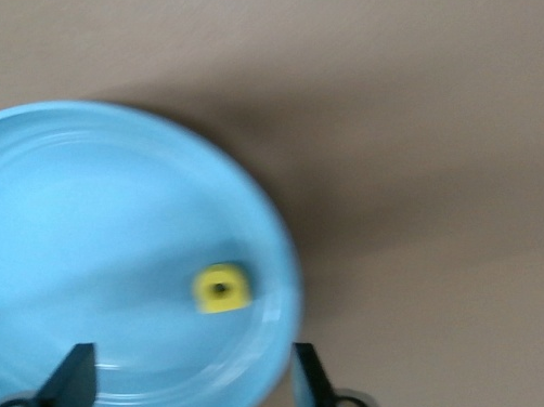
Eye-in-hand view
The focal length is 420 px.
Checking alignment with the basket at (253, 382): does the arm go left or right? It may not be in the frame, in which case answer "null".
null
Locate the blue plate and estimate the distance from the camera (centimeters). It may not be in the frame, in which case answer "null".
(0, 217), 22 cm
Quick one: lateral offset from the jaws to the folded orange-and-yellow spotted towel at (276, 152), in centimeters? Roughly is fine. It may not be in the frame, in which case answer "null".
null
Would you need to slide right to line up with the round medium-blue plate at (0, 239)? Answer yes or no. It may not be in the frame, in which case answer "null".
No
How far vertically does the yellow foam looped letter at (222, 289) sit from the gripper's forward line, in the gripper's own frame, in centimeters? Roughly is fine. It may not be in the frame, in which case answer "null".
Up: 1 cm
